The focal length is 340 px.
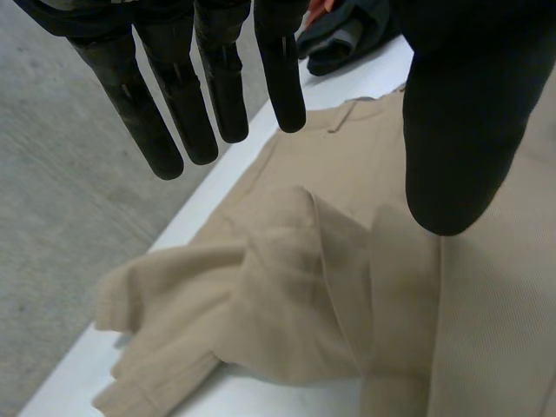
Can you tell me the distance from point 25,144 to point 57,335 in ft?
1.052

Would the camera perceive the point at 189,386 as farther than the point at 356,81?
No

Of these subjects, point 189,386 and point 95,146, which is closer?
point 189,386

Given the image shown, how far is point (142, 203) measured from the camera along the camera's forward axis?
26.43 inches

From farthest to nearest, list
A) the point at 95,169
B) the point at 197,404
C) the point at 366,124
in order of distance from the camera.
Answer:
the point at 95,169, the point at 366,124, the point at 197,404

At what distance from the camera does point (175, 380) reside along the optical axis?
0.270 meters

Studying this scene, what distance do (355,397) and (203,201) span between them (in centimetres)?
50.1

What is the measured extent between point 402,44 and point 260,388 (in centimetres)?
49.8

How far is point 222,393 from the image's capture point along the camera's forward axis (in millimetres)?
248

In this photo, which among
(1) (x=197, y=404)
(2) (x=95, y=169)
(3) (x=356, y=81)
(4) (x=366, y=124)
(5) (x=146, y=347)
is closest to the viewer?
(1) (x=197, y=404)

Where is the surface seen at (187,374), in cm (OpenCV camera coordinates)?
(-7.3, 13.0, 26.9)

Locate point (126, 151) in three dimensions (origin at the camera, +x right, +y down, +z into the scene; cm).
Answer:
(-29.7, -11.7, 66.1)

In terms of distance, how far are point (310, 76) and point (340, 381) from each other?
0.676m

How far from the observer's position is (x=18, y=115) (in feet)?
1.826

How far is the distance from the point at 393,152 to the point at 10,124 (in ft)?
1.952

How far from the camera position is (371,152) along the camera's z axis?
1.113ft

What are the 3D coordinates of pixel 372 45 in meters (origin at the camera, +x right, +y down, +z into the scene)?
(0.149, -0.265, 0.541)

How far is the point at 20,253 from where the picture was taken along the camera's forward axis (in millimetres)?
538

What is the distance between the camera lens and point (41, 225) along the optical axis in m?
0.560

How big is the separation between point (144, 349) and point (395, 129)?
327mm

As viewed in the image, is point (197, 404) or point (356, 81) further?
point (356, 81)

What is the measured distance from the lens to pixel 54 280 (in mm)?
564

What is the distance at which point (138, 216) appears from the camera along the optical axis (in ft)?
2.174
